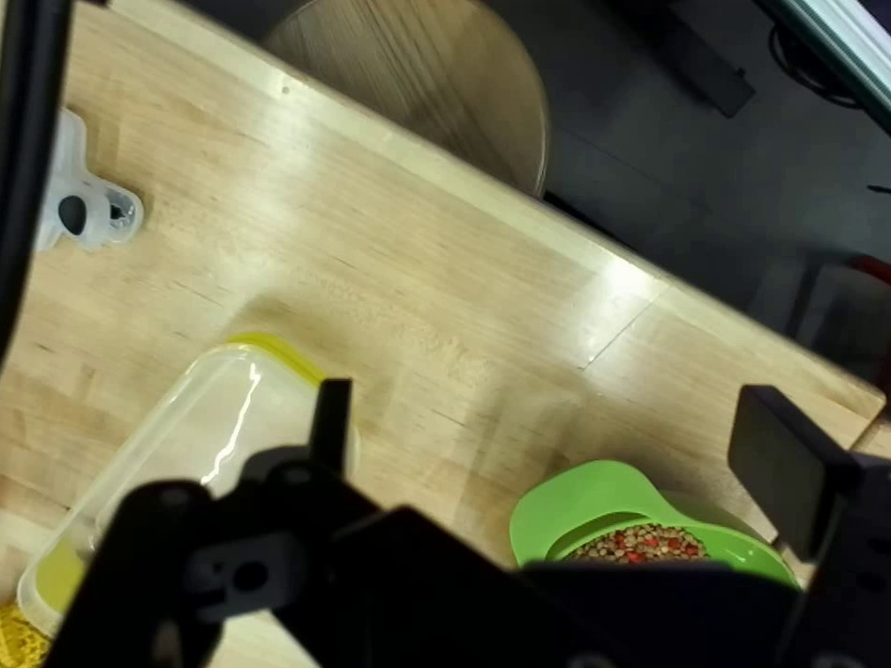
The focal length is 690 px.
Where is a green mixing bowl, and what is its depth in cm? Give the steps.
Location: (601, 500)
Edges: (515, 508), (748, 527)
Apparent span = sqrt((748 - 515)^2 + (527 - 508)^2) = 234 px
Real span: about 14.0 cm
Depth = focal length * real span / apparent span = 690 * 14.0 / 234 = 41.3 cm
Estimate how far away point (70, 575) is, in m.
0.467
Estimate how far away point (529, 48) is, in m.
1.336
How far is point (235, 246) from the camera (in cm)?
42.3
